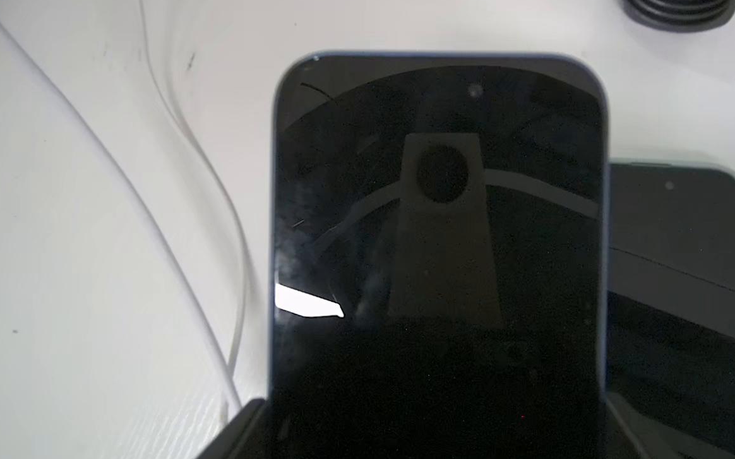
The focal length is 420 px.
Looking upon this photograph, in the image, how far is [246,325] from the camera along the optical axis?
19.4 cm

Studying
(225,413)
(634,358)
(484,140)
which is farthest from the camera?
(225,413)

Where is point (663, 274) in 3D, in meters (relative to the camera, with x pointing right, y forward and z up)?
(0.113, 0.149, -0.016)

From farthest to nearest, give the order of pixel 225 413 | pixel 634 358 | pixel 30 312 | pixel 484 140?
pixel 30 312
pixel 225 413
pixel 634 358
pixel 484 140

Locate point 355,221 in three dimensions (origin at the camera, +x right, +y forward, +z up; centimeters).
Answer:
(-0.2, 9.2, 0.2)

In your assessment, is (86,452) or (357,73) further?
(86,452)

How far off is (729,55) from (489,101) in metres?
0.162

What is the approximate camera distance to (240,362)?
7.59 inches

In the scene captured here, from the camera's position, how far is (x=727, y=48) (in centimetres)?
16.2

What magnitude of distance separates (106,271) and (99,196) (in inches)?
1.33

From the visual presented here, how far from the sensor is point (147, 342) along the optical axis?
20.4 centimetres

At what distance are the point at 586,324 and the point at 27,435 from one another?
0.230m

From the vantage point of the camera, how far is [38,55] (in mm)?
242

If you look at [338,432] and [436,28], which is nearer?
[338,432]

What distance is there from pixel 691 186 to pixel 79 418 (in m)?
0.265

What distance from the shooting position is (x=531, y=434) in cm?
8.8

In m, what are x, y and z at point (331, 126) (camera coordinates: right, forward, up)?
(-0.007, 0.091, 0.021)

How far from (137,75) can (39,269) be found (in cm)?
9.5

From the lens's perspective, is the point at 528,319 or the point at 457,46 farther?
the point at 457,46

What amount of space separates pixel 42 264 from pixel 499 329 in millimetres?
219

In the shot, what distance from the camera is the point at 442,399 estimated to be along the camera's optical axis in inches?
3.59

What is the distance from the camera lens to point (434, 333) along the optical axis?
91 mm

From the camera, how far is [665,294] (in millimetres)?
148
